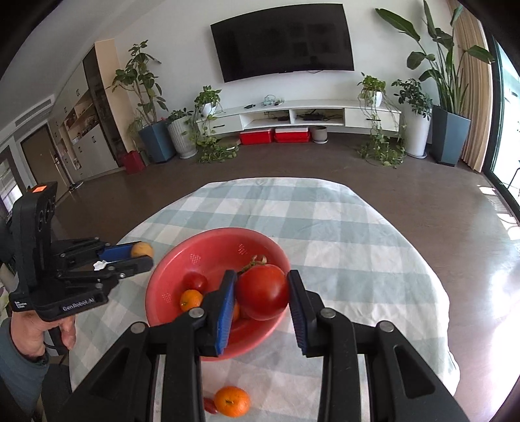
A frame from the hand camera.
In reality, the red tomato at pixel (262, 291) is 3cm wide.
From where the picture was taken, the red tomato at pixel (262, 291) is about 10cm away.
